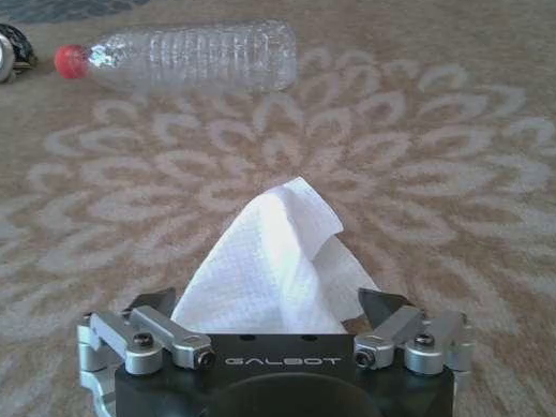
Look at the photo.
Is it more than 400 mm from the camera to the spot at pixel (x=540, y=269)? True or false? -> False.
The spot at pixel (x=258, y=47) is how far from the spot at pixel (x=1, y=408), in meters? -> 0.330
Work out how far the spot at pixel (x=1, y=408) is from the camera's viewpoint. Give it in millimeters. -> 203
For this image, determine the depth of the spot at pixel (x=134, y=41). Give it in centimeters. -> 37.9
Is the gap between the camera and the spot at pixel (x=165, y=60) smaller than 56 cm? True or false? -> True.
